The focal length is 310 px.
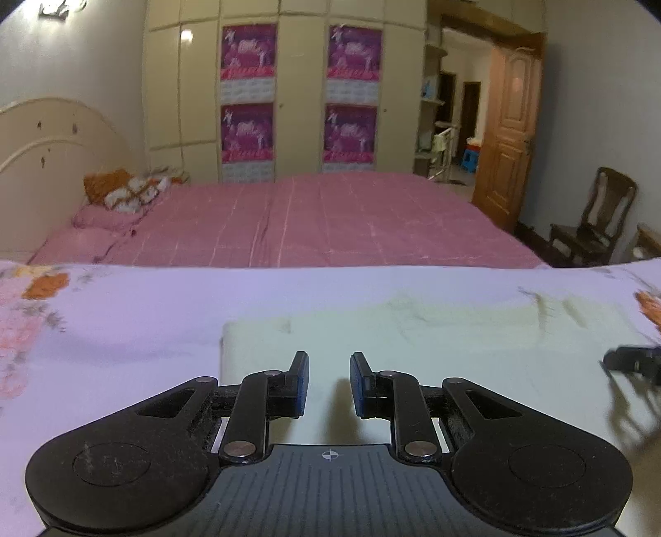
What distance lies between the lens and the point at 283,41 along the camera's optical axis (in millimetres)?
1654

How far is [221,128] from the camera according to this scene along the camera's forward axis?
1934mm

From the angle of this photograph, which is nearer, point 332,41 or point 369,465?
point 369,465

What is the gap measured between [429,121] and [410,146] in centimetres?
50.8

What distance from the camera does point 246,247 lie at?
100.0 cm

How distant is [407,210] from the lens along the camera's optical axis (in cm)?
128.1

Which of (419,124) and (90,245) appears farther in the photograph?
(419,124)

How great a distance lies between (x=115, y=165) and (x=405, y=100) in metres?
2.053

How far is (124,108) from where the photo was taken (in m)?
1.446

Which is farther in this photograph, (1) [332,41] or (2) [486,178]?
(2) [486,178]

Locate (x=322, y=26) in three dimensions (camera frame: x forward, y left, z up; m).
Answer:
(1.622, 0.039, 1.791)

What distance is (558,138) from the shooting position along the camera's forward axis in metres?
1.997

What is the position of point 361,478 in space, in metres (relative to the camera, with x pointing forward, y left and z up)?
(0.055, -0.007, -0.040)

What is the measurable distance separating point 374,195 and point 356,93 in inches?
43.63

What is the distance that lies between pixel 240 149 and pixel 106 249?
54.82 inches

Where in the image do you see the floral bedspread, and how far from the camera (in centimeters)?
(103, 330), 21.9 centimeters

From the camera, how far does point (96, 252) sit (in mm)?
901

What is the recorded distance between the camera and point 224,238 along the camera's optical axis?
107.0 cm
